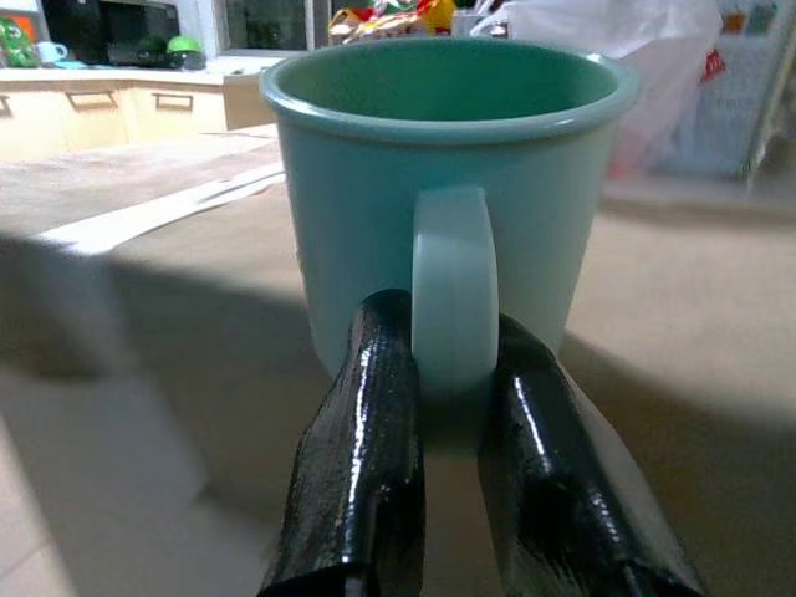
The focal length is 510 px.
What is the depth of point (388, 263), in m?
0.099
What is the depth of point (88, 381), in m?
0.258
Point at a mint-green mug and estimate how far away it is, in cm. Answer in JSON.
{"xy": [445, 161], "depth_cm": 8.3}
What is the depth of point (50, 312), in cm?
24.4
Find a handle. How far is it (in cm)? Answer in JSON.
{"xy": [454, 268], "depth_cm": 7.0}
